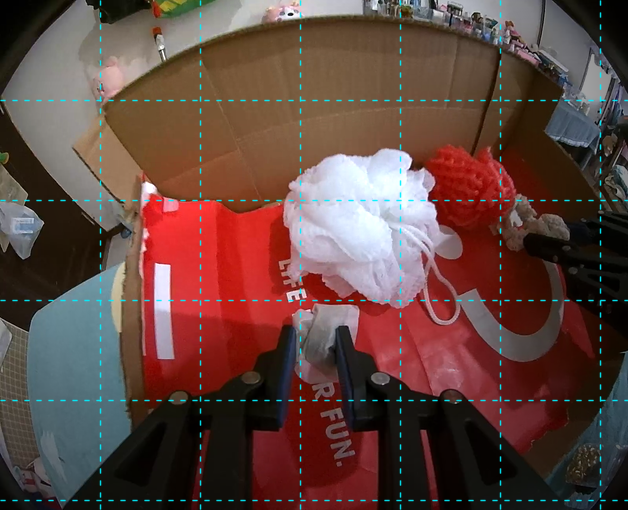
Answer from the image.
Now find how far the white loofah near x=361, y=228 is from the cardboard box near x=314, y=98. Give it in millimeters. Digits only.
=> 87
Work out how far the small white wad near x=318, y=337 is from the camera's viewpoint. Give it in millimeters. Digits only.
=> 118
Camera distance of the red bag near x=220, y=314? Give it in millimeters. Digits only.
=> 134
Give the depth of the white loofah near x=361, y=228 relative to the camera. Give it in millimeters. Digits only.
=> 113
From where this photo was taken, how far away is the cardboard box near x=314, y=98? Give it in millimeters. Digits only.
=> 119
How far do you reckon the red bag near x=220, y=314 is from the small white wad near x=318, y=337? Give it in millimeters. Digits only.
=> 61
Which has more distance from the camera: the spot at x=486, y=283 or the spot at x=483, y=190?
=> spot at x=486, y=283
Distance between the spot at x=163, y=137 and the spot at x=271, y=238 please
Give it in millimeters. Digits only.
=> 108
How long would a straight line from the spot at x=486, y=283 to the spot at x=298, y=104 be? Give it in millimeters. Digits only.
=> 177
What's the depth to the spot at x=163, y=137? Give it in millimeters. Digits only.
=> 108
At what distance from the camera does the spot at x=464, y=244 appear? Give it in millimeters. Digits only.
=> 162
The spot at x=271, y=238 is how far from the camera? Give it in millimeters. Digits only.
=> 179
